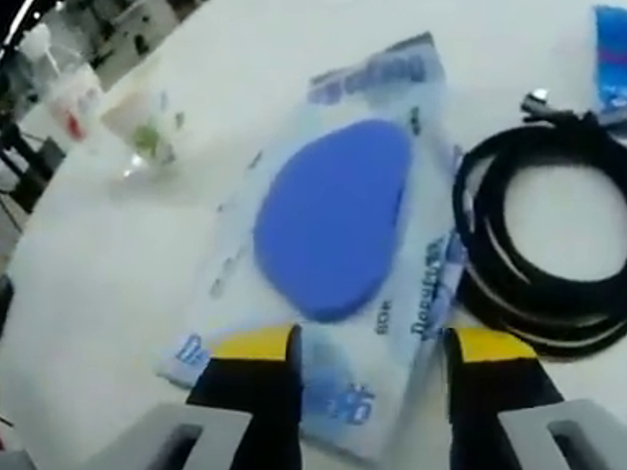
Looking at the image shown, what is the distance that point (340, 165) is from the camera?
17.1cm

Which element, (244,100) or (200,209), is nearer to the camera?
(200,209)

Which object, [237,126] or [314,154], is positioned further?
[237,126]

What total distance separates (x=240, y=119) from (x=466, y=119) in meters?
0.177

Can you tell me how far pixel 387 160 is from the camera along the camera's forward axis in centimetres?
16.1

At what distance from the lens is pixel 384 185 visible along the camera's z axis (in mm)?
155

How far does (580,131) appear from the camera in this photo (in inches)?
4.69

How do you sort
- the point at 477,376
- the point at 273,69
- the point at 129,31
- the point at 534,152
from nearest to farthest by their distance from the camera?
the point at 477,376, the point at 534,152, the point at 273,69, the point at 129,31

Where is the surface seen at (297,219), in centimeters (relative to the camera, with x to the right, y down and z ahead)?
(-0.7, -0.7, 16.4)

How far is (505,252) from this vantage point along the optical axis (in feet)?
0.378

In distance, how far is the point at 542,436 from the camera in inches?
2.00

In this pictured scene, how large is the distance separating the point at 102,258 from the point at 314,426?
233 mm

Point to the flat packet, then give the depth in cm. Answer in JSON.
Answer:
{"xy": [330, 235], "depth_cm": 15.1}

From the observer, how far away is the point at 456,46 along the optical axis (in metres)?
0.209

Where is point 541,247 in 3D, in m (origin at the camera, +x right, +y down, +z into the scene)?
(0.091, 0.008, 0.119)

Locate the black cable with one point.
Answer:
[562,224]

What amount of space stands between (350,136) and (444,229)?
0.257 ft

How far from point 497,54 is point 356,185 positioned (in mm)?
144

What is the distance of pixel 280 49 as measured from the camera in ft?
1.053
